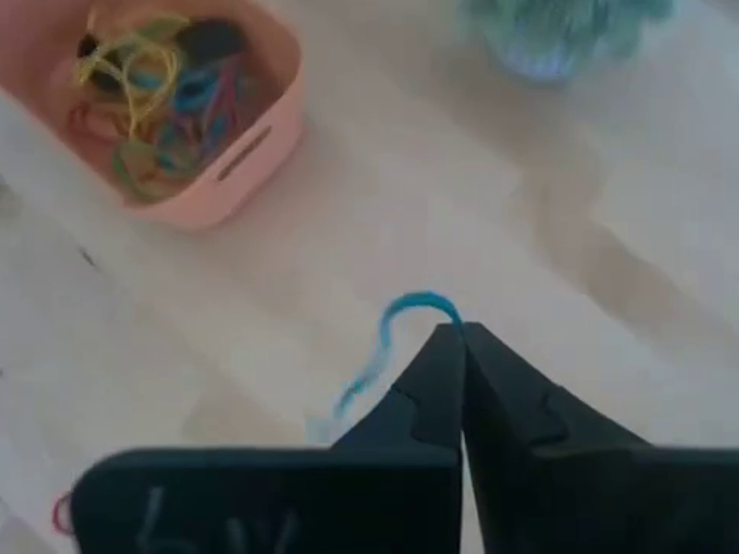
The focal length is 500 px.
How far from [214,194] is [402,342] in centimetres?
14.7

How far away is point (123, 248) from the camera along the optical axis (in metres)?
0.346

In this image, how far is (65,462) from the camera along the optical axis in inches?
12.34

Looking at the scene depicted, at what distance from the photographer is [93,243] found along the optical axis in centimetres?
34.7

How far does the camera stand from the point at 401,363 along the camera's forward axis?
0.321 meters

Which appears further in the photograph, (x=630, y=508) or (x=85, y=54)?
(x=85, y=54)

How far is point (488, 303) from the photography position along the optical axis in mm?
328

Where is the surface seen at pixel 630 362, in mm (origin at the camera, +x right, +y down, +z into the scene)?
(171, 56, 316)

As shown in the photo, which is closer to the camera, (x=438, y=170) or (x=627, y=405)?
(x=627, y=405)

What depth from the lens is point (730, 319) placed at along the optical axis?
1.050 ft

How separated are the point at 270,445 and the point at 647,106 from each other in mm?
358

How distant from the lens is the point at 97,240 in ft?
1.140

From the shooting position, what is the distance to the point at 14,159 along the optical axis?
1.191 feet

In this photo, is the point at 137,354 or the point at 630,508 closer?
the point at 630,508

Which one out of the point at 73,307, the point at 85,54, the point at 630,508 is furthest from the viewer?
the point at 85,54

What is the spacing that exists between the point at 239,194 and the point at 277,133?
0.049 meters

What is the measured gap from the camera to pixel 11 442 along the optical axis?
318 millimetres

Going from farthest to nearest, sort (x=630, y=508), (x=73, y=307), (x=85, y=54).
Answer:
(x=85, y=54), (x=73, y=307), (x=630, y=508)

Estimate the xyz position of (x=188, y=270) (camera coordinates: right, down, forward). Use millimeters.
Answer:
(-120, -5, 341)

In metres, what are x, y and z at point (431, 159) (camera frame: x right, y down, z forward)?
(0.045, -0.084, 0.355)

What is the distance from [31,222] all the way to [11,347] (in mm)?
84

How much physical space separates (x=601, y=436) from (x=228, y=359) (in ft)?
0.952

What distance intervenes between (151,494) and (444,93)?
1.220 feet
